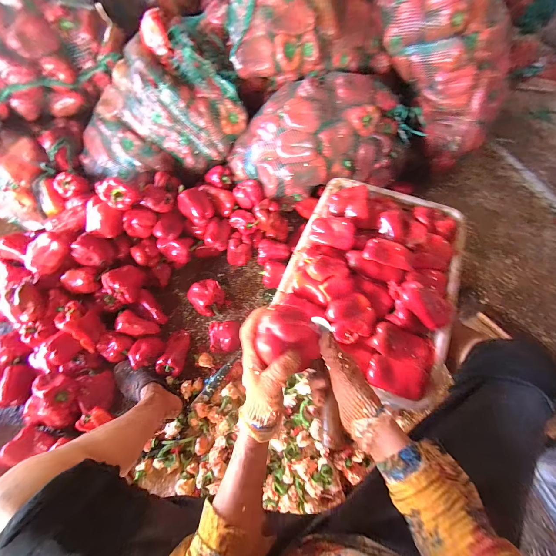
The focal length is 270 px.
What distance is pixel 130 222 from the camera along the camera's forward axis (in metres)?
0.845

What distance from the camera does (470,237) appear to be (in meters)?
0.896

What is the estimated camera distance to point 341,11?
829 mm

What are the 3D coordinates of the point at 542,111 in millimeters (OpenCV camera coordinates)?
(942, -591, 974)

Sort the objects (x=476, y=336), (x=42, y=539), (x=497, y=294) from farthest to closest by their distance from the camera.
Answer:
(x=497, y=294) > (x=476, y=336) > (x=42, y=539)

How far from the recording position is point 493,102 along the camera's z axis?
2.730 ft

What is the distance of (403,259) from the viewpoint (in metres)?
0.580

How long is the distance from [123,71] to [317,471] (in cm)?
122.7

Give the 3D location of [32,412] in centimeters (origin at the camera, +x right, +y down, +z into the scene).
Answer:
(-66.3, 36.6, 74.2)

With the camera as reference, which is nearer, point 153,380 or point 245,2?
point 153,380

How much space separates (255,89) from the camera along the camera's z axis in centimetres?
98.3

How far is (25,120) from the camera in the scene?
3.134 feet

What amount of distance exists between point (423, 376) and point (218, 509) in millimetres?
393

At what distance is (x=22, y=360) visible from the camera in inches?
33.90

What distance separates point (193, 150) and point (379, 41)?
666 millimetres

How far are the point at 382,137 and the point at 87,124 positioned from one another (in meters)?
1.007

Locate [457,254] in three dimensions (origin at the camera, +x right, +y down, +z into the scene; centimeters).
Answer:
(40.4, -5.1, 61.1)

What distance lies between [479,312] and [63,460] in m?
0.978

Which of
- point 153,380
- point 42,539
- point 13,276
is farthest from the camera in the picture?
point 13,276

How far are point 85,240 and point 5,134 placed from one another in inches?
19.79

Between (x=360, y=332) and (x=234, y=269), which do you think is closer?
(x=360, y=332)

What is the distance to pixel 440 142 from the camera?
884 mm

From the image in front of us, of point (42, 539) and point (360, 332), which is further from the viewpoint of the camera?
point (360, 332)
